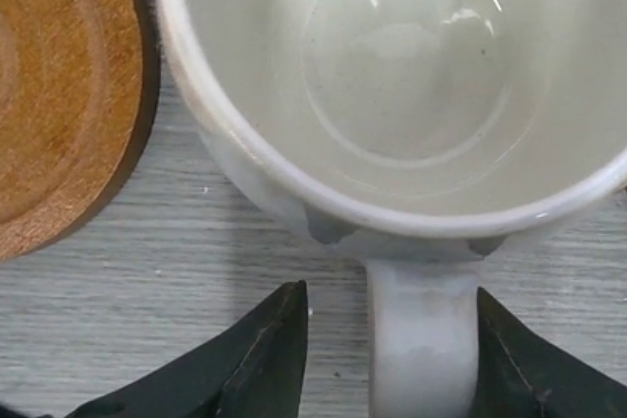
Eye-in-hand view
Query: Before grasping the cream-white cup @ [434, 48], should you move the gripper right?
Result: yes
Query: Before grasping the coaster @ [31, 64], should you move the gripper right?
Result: no
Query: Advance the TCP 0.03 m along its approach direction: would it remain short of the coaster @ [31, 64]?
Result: yes
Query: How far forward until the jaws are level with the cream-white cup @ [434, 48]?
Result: 5.8 cm more.
